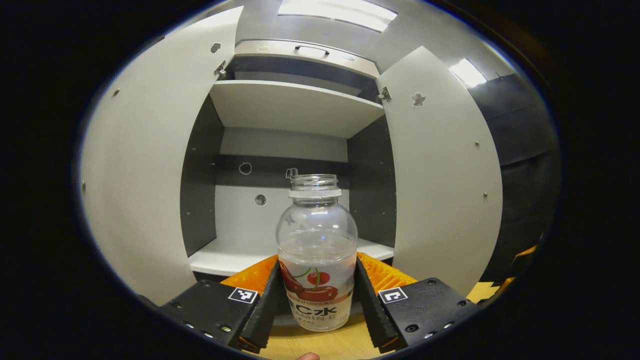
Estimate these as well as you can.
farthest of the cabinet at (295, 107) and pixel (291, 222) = the cabinet at (295, 107)
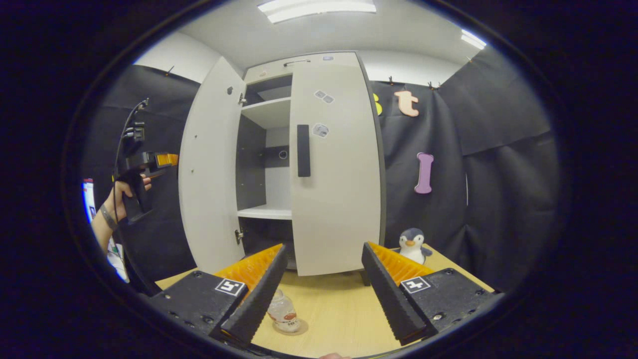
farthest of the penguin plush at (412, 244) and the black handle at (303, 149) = the penguin plush
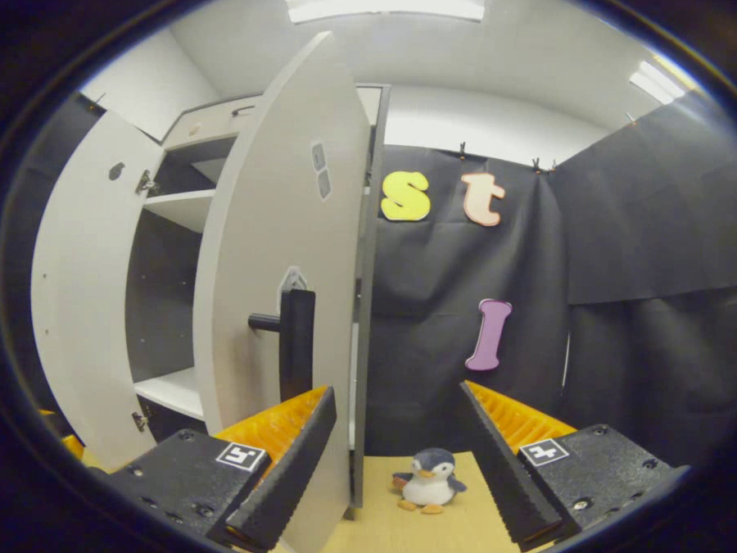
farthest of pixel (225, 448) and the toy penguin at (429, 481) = the toy penguin at (429, 481)
